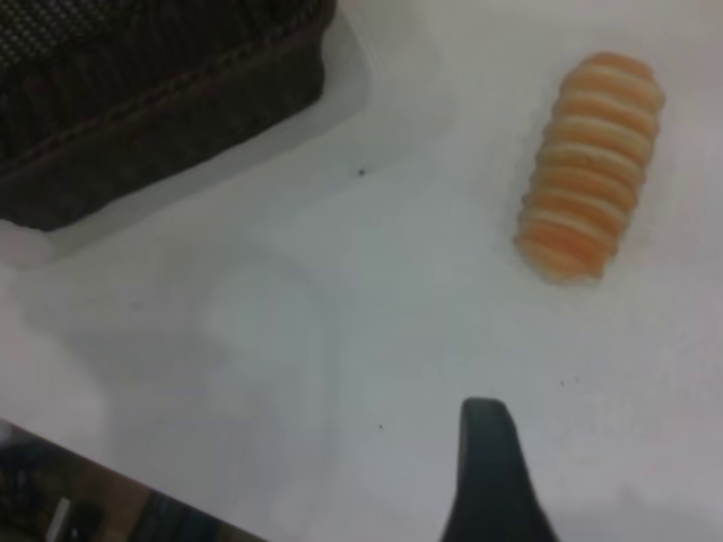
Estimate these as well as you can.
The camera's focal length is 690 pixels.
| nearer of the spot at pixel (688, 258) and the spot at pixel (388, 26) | The spot at pixel (688, 258). |
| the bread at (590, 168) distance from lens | 40 centimetres. |
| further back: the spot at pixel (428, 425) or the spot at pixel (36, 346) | The spot at pixel (36, 346). |
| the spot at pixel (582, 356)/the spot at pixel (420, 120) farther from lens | The spot at pixel (420, 120). |
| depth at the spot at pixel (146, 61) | 51 centimetres. |
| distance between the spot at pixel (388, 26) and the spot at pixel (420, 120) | 8 centimetres. |
